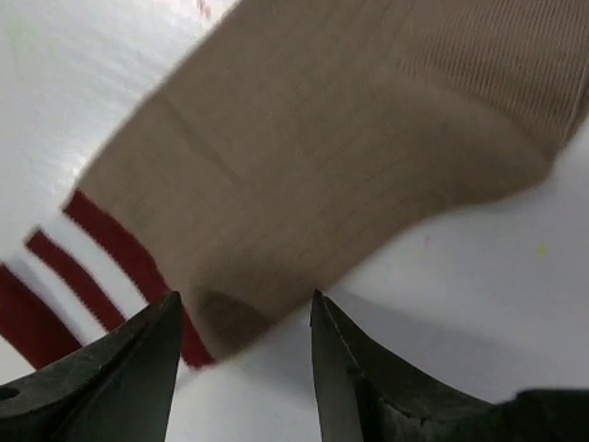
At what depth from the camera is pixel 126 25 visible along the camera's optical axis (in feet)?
0.500

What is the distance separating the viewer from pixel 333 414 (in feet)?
0.323

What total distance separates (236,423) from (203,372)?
0.072 ft

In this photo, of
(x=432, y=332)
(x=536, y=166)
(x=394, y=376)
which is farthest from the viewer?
(x=432, y=332)

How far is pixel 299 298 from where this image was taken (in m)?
0.159

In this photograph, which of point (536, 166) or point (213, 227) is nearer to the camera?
point (536, 166)

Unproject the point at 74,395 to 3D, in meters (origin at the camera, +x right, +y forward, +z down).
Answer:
(-0.033, 0.072, 0.026)

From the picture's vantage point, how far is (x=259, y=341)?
0.544 feet

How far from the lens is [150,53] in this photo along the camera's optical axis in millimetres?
153

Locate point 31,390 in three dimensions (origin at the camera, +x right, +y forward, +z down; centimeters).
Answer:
(-4.1, 7.4, 2.7)

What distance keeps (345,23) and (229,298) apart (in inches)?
3.48

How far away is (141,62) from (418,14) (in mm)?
82

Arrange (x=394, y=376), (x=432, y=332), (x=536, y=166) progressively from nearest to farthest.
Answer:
(x=394, y=376) < (x=536, y=166) < (x=432, y=332)

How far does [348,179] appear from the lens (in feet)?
0.482

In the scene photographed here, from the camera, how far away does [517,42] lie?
131mm

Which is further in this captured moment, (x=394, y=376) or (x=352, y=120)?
(x=352, y=120)

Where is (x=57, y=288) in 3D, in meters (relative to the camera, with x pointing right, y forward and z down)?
(-0.086, 0.174, 0.024)

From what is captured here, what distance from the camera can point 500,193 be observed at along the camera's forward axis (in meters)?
0.140

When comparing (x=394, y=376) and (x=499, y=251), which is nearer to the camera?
(x=394, y=376)

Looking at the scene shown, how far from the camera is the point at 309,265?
0.154m

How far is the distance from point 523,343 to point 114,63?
0.153 meters

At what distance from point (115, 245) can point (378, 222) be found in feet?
0.286

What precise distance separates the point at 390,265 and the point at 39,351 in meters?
0.131
